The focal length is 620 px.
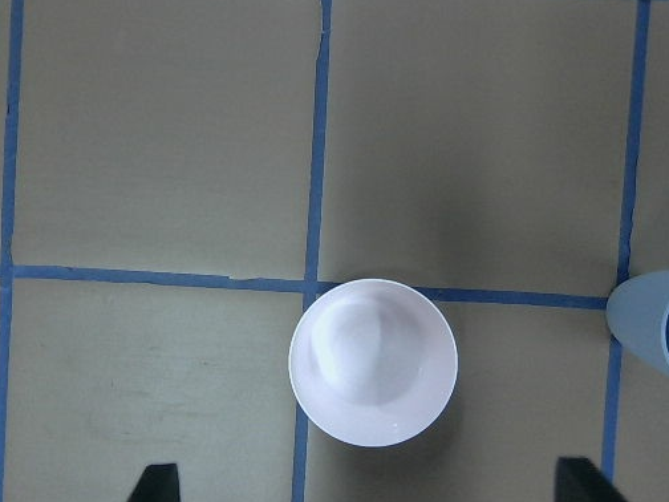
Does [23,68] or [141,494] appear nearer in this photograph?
[141,494]

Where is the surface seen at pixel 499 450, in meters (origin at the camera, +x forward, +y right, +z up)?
(0.483, 0.129, -0.156)

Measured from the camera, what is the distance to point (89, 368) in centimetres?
47.9

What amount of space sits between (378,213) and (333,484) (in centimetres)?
21.5

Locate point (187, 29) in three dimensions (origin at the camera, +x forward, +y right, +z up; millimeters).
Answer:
(472, -113, 171)

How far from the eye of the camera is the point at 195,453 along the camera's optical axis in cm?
48.2

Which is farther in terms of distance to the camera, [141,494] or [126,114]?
[126,114]

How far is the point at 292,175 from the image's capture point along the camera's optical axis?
18.75 inches

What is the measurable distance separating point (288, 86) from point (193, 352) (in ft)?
0.720

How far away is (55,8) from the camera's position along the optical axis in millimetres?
471

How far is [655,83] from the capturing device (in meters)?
0.477

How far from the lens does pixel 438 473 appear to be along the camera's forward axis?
1.586 feet

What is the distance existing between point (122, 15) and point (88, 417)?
315 mm

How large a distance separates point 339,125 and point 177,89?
0.128 m

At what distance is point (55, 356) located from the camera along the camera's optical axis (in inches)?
18.83

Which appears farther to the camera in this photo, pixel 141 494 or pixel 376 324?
pixel 376 324

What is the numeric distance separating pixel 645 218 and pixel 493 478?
0.233 metres

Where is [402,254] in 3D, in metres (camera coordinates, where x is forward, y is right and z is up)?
(0.479, 0.053, -0.003)

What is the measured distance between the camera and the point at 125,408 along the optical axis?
48.0 centimetres

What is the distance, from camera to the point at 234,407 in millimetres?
481

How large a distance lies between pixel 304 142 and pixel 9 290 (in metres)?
0.259
